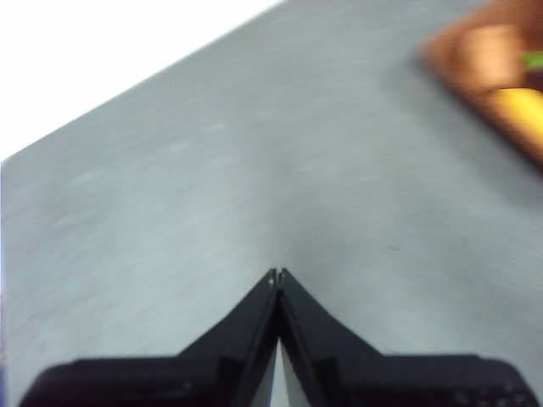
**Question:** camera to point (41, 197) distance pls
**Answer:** The depth is 70.2 centimetres.

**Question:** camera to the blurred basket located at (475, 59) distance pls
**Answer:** The depth is 51.8 centimetres.

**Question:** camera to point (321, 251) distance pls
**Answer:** The depth is 51.7 centimetres.

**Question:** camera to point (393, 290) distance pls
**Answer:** The depth is 47.1 centimetres.

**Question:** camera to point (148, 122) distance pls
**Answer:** The depth is 71.8 centimetres.

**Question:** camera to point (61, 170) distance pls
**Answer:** The depth is 72.0 centimetres.

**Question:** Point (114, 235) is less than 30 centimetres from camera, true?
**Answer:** nope

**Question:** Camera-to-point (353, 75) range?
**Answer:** That's 64.3 centimetres.

